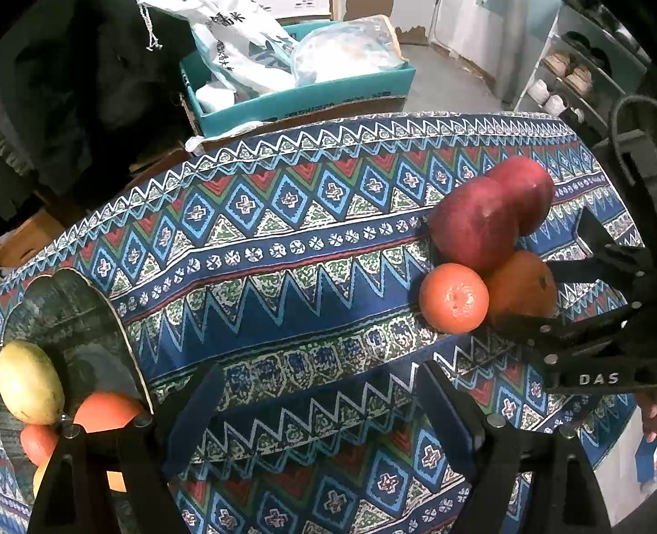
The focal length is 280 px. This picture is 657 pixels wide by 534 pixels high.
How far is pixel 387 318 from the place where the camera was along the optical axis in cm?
18.1

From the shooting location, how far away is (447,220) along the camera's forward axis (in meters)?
0.169

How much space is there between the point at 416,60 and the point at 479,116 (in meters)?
1.294

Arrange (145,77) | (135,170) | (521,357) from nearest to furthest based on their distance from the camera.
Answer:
1. (521,357)
2. (145,77)
3. (135,170)

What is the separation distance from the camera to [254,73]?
336mm

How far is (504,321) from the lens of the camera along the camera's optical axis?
154 mm

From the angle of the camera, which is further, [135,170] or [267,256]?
[135,170]

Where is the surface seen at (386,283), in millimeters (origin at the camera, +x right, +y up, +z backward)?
(41, -11, -193)

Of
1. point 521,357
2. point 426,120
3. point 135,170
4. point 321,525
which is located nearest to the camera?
point 321,525

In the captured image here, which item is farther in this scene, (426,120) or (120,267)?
(426,120)

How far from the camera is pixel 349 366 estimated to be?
161mm

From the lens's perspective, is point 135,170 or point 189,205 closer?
point 189,205

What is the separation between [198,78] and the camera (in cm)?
37.3

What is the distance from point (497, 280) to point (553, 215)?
0.184 metres

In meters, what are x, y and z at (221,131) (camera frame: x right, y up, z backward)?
(-0.137, 0.180, -0.314)

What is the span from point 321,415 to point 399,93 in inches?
18.51

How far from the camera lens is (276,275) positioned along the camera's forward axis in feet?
0.588

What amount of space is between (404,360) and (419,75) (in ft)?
4.429

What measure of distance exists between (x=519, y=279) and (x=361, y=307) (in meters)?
0.110

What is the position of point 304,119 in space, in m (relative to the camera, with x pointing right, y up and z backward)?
(-0.032, 0.214, -0.361)

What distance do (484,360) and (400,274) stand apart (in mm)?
92

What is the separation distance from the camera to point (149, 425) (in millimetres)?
60

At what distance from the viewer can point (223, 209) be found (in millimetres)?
189
